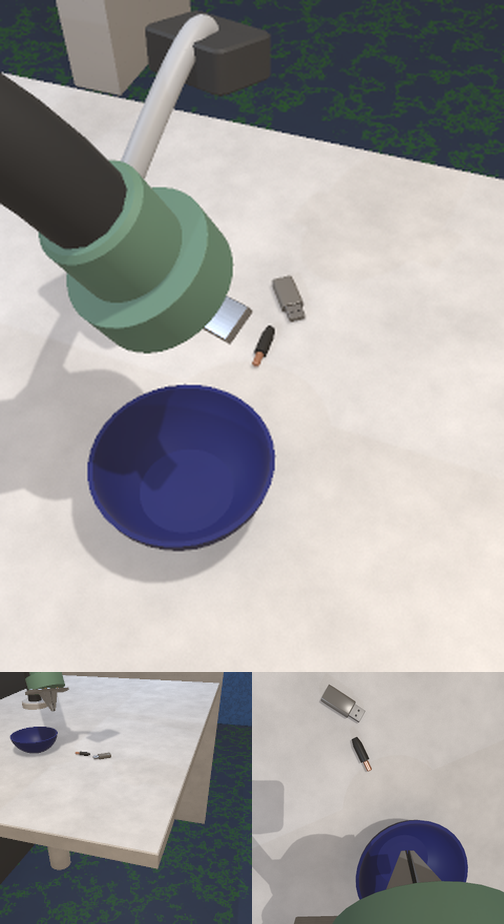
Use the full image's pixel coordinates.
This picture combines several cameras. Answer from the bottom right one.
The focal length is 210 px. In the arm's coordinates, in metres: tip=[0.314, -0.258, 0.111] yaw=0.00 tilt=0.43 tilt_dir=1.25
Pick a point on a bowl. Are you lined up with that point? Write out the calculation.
Bowl: at (411, 838)
Going straight down, the gripper lands at: (378, 815)
Gap right in the image ~ 0.036 m
Gap up in the image ~ -0.027 m
Image right, in the arm's axes = (cos(yaw), sin(yaw)) = (cos(0.00), sin(0.00)) = (1.000, 0.000)
Image up, in the arm's axes = (-sin(yaw), cos(yaw)) = (0.000, 1.000)
Move = gap right * image right + gap up * image up = 0.036 * (1.000, 0.000) + (-0.027) * (0.000, 1.000) = (0.036, -0.027) m
New position = tip + move = (0.314, -0.258) + (0.036, -0.027) = (0.350, -0.285) m
Length of the move = sqrt(0.036**2 + (-0.027)**2) = 0.045 m
Lined up (within 0.02 m)? 0.045 >= 0.02, so no
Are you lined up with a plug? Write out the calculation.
Plug: at (361, 753)
Going straight down, the gripper lands at: (378, 815)
Gap right in the image ~ -0.017 m
Gap up in the image ~ 0.067 m
Image right, in the arm's axes = (cos(yaw), sin(yaw)) = (cos(0.00), sin(0.00)) = (1.000, 0.000)
Image up, in the arm's axes = (-sin(yaw), cos(yaw)) = (0.000, 1.000)
Move = gap right * image right + gap up * image up = -0.017 * (1.000, 0.000) + 0.067 * (0.000, 1.000) = (-0.017, 0.067) m
New position = tip + move = (0.314, -0.258) + (-0.017, 0.067) = (0.297, -0.191) m
Length of the move = sqrt((-0.017)**2 + 0.067**2) = 0.069 m
Lined up (within 0.02 m)? 0.069 >= 0.02, so no
